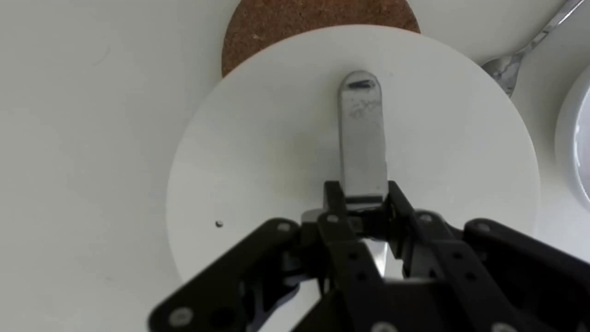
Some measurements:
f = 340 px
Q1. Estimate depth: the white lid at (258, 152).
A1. The distance from the camera to the white lid at (258, 152) comes out to 18 cm.

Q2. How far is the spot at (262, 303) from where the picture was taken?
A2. In this image, the depth of the spot at (262, 303) is roughly 11 cm.

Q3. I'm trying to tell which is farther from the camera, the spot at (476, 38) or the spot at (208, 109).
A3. From the camera's viewpoint, the farther of the spot at (476, 38) and the spot at (208, 109) is the spot at (476, 38).

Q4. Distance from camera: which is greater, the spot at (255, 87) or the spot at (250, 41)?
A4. From the camera's viewpoint, the farther of the spot at (255, 87) and the spot at (250, 41) is the spot at (250, 41).

